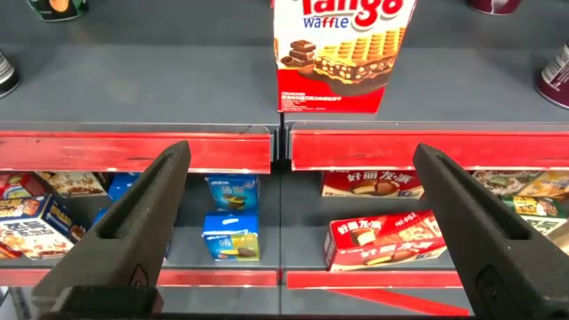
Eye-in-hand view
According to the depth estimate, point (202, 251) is 577 millimeters from the camera.
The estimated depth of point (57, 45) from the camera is 357 millimeters.
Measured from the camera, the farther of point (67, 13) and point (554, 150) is point (67, 13).
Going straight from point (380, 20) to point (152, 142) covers 222 millimeters.
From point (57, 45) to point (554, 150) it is 559 millimeters.
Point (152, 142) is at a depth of 275 millimeters.
